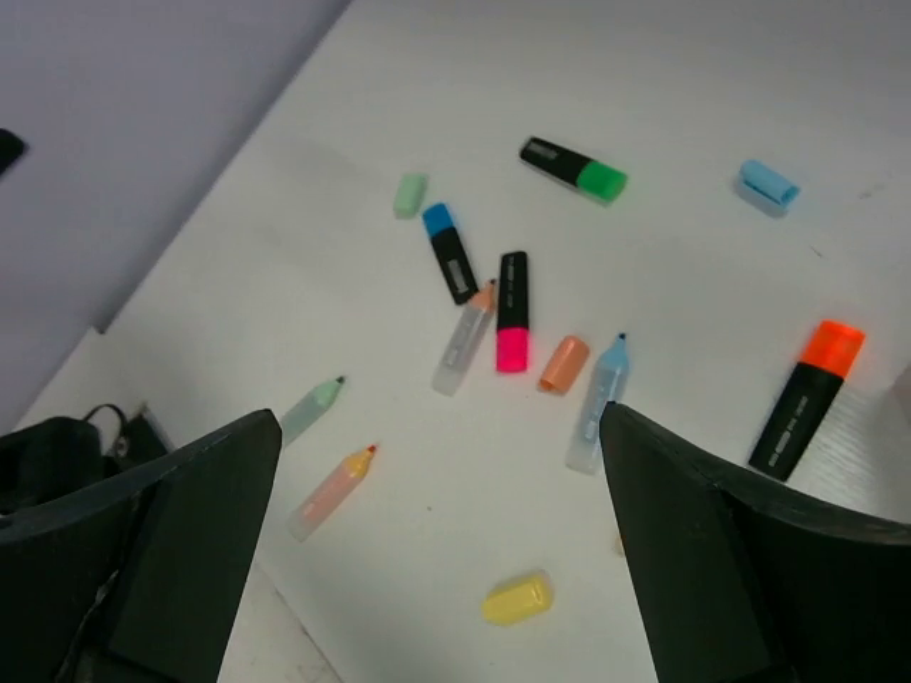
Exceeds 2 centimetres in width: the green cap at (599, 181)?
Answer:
Yes
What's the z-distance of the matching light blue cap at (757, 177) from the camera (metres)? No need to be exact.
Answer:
0.40 metres
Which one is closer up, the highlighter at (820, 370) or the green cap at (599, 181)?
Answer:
The highlighter
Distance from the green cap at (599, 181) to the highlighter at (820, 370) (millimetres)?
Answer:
215 millimetres
